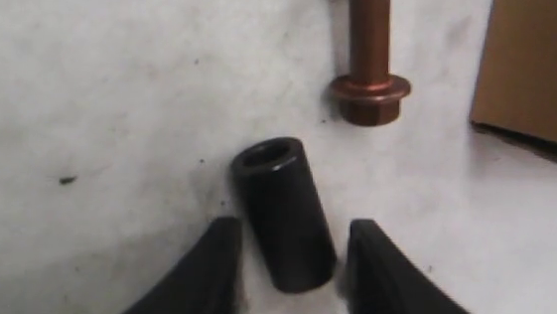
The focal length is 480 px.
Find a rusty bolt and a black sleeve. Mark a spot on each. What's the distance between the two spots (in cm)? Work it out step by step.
Rusty bolt: at (370, 12), depth: about 11.2 cm
Black sleeve: at (284, 213), depth: about 10.9 cm
Difference across the image: about 5.0 cm
Depth difference = 11.2 - 10.9 = 0.3 cm
Distance = sqrt(difference across the image^2 + depth difference^2) = sqrt(5.0^2 + 0.3^2) = 5.0 cm
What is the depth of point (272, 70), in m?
0.117
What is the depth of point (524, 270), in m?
0.177
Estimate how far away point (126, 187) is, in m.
0.106
